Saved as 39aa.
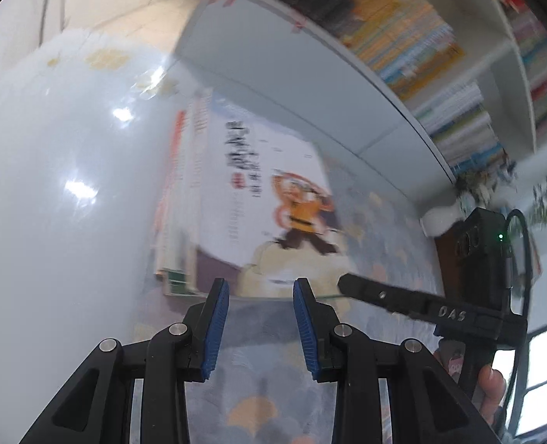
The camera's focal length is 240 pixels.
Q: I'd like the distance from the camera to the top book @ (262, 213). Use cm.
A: 19.6 cm.
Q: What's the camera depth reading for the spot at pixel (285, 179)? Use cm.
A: Roughly 23.6 cm.
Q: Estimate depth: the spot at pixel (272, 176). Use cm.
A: The depth is 22.5 cm.
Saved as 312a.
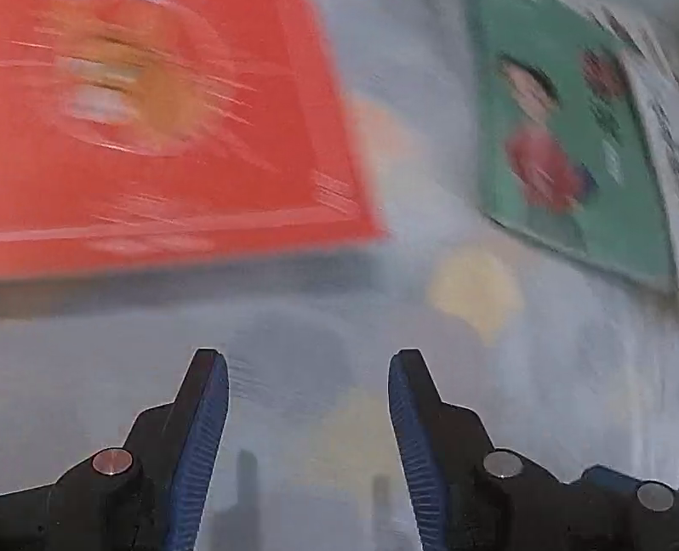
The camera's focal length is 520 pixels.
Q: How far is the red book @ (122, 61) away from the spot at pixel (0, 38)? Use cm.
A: Straight line: 4.6 cm.
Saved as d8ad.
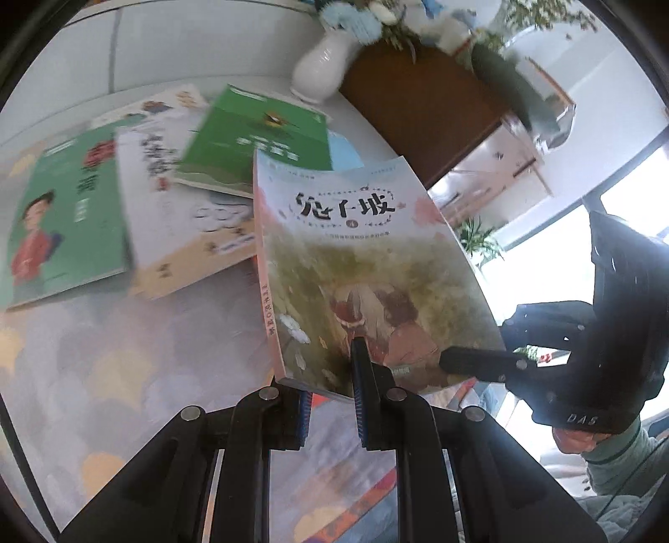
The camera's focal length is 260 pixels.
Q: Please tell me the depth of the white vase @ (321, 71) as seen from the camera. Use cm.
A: Roughly 33.9 cm.
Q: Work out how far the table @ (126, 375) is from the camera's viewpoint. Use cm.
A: 13.2 cm from the camera.
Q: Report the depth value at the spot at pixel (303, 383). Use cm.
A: About 8.4 cm.
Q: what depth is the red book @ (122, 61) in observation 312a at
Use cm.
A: Estimated at 15.7 cm.
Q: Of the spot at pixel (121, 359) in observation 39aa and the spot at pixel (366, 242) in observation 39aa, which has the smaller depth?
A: The spot at pixel (121, 359) in observation 39aa is nearer the lens.
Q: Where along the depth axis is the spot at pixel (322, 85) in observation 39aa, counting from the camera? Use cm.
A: 41.6 cm.
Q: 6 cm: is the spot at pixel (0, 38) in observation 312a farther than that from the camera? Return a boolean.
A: True
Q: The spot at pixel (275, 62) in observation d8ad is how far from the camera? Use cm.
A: About 36.4 cm from the camera.
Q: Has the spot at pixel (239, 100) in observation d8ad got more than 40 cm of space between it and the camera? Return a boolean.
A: False
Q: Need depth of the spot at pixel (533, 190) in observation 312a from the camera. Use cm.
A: The camera is 26.3 cm from the spot at pixel (533, 190) in observation 312a.
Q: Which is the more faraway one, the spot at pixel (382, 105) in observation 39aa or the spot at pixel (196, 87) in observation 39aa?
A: The spot at pixel (382, 105) in observation 39aa, it's more distant.
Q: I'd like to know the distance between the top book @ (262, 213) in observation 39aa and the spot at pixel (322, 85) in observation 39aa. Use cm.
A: About 36.2 cm.
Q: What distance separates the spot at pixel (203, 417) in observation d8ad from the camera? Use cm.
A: Estimated at 6.5 cm.
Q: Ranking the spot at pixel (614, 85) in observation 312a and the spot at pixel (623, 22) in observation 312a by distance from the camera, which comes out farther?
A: The spot at pixel (623, 22) in observation 312a is the farther one.
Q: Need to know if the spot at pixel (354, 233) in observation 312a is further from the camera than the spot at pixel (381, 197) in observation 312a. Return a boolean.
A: False
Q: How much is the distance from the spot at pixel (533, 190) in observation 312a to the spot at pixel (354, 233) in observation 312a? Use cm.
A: Roughly 13.1 cm.
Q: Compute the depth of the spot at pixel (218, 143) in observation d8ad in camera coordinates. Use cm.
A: 21.2 cm from the camera.
